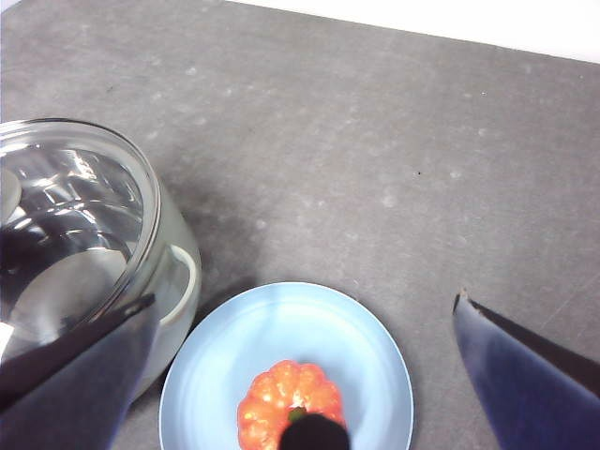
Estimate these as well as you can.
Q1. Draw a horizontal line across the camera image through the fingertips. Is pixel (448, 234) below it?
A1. no

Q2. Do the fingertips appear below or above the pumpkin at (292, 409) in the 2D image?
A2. above

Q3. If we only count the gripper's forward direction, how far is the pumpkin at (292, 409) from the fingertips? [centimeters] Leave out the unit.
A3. 11.5

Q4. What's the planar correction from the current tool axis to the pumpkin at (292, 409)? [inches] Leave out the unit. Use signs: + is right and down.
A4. [-0.4, 6.2]

